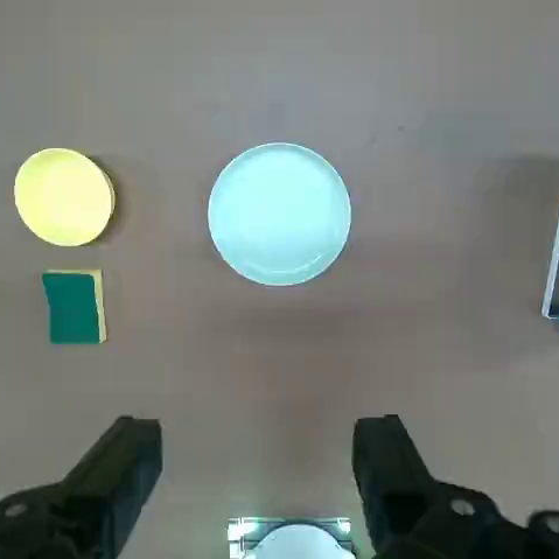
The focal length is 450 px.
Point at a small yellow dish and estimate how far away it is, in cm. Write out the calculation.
Pixel: (64, 194)
Opposite edges: (34, 233), (91, 161)
Size in pixels = √((91 − 34)² + (233 − 161)²) = 92 px
Physical size ≈ 11.6 cm
Distance = focal length × physical size / size in pixels = 450 × 11.6 / 92 = 56.7 cm
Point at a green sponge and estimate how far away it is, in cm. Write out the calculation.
Pixel: (74, 291)
Opposite edges: (71, 270), (77, 343)
Size in pixels = √((77 − 71)² + (343 − 270)²) = 73 px
Physical size ≈ 10.6 cm
Distance = focal length × physical size / size in pixels = 450 × 10.6 / 73 = 65.3 cm
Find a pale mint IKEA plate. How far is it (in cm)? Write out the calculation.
Pixel: (279, 203)
Opposite edges: (229, 163), (329, 264)
Size in pixels = √((329 − 229)² + (264 − 163)²) = 142 px
Physical size ≈ 18.3 cm
Distance = focal length × physical size / size in pixels = 450 × 18.3 / 142 = 58.0 cm
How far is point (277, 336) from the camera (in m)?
0.645
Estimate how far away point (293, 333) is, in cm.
64.4
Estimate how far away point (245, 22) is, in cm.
54.1
